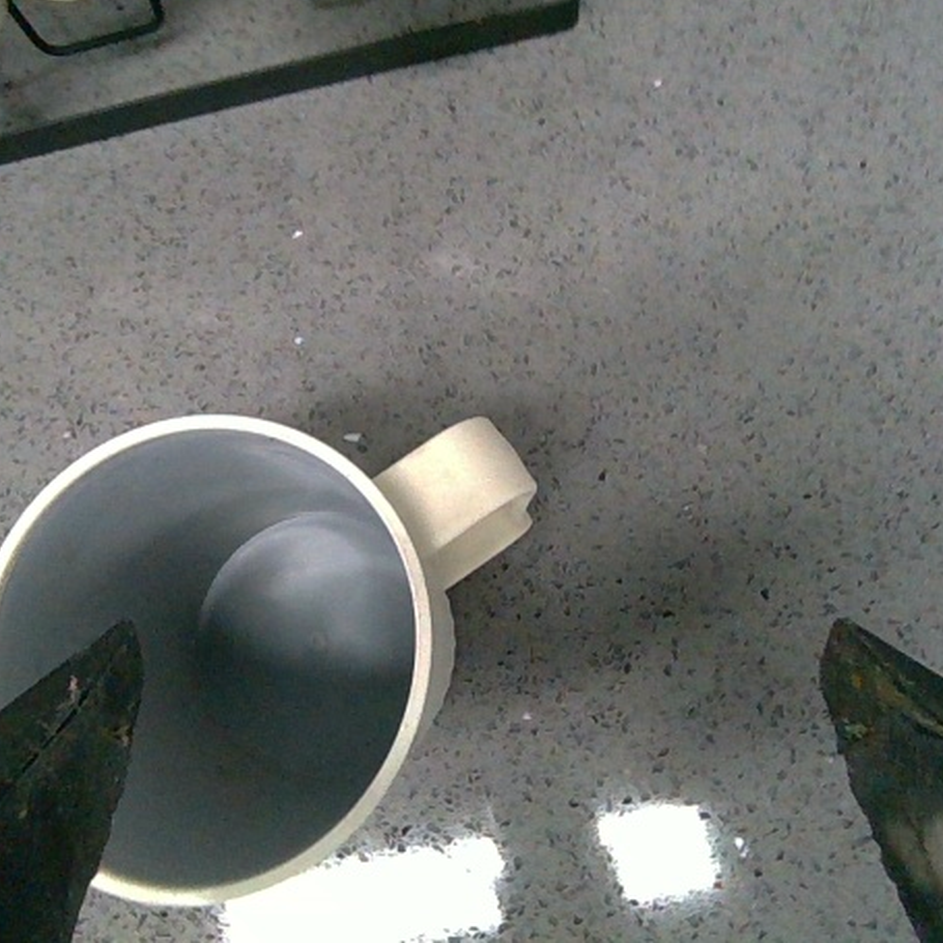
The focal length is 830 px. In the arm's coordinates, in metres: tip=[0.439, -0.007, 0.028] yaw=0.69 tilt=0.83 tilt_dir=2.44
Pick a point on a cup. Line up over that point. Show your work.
Cup: at (280, 579)
Spot straight below the gripper: (512, 672)
Offset right in the picture ≈ -0.066 m
Offset up in the picture ≈ 0.026 m
Picture right, in the arm's axes = (cos(yaw), sin(yaw)) = (cos(0.69), sin(0.69)) = (0.771, 0.637)
Picture up, in the arm's axes = (-sin(yaw), cos(yaw)) = (-0.637, 0.771)
Move = offset right * picture right + offset up * picture up = -0.066 * (0.771, 0.637) + 0.026 * (-0.637, 0.771) = (-0.067, -0.022) m
Goal = tip + move = (0.439, -0.007) + (-0.067, -0.022) = (0.372, -0.029) m
Length of the move = sqrt((-0.067)^2 + (-0.022)^2) = 0.071 m
Already lined up (within 0.02 m)? 0.071 >= 0.02, so no
